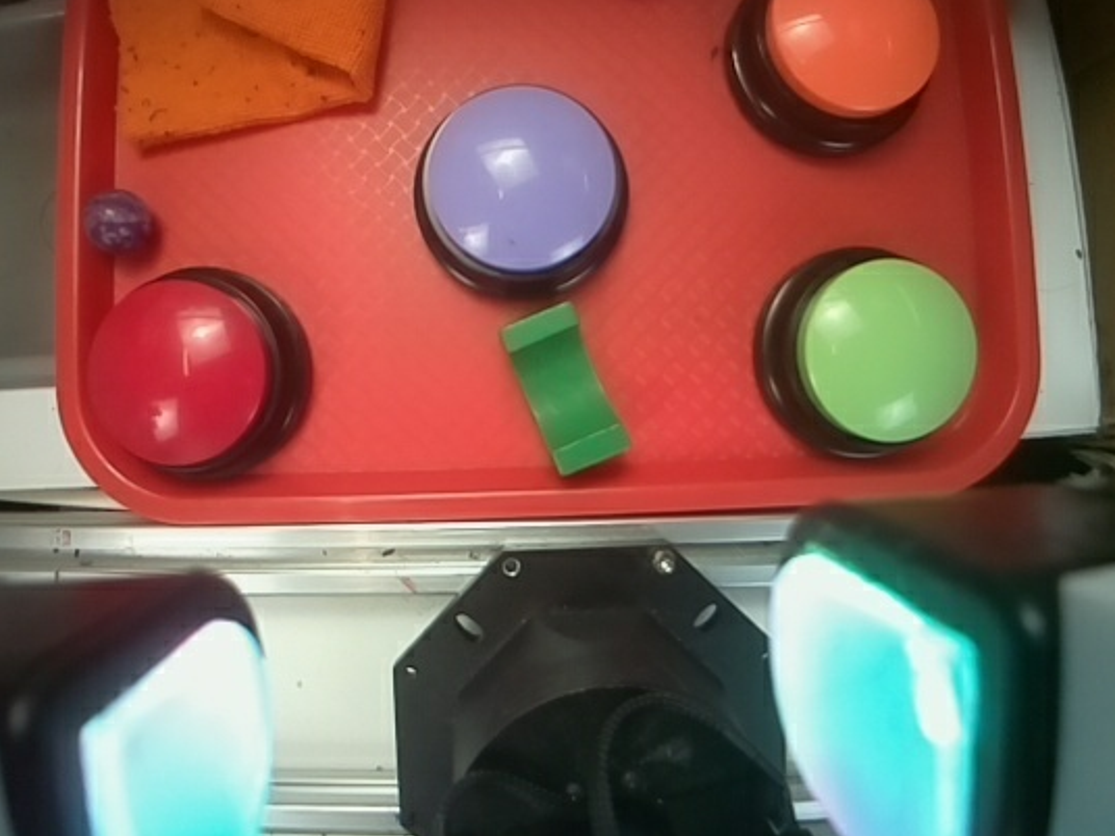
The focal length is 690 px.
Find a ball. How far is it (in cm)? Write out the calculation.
Position in the image: (119, 223)
Edge pixels: (84, 223), (154, 223)
Size in pixels = 154 − 84 = 70 px
Real size ≈ 2.7 cm
Distance = focal length × real size ÷ size in pixels = 690 × 2.7 ÷ 70 = 26.6 cm
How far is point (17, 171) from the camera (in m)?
0.356
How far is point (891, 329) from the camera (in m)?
0.258
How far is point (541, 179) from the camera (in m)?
0.260
